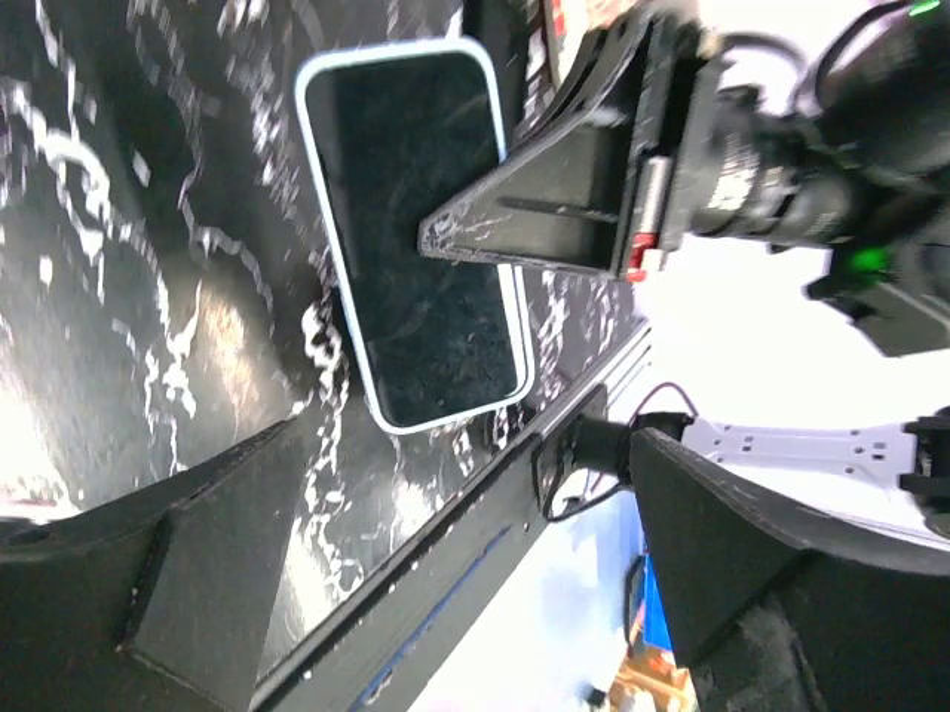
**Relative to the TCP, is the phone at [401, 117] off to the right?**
no

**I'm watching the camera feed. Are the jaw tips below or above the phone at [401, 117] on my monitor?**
below

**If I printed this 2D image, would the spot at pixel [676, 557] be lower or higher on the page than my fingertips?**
lower

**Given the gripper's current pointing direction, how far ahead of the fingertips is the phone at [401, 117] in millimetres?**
130 mm

